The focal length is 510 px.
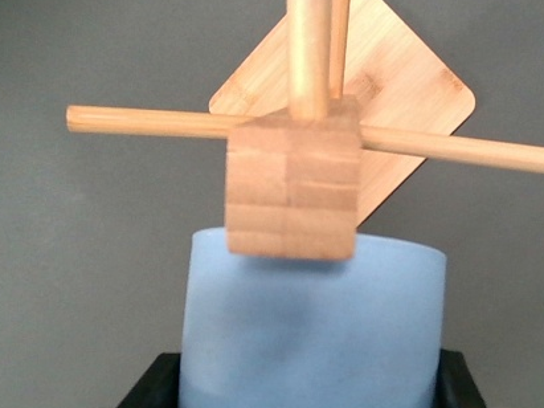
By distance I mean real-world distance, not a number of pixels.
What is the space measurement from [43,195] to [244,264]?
1.344 ft

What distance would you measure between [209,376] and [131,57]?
0.37 metres

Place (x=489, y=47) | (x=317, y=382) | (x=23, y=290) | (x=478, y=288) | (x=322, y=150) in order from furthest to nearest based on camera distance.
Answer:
(x=23, y=290) > (x=478, y=288) > (x=489, y=47) > (x=317, y=382) > (x=322, y=150)

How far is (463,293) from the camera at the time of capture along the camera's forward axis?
44.4 cm

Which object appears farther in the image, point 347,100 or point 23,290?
point 23,290

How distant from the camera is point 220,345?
12.7 centimetres

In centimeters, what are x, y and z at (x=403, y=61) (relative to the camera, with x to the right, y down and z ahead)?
(10.5, -11.4, 40.0)

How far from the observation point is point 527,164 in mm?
177

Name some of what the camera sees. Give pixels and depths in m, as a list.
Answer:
- cup [310,339]: 0.119 m

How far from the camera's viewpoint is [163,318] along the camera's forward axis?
1.617 ft

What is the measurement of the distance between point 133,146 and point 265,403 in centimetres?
37.2

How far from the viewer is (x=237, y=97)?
0.42 metres

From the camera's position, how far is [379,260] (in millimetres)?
121

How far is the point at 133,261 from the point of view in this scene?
1.589 feet

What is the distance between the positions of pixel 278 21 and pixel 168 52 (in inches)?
3.79

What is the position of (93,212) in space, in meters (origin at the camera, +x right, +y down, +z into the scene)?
(-0.158, 0.007, 0.479)

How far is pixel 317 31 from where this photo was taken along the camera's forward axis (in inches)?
4.40

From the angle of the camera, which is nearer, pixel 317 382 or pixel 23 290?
pixel 317 382
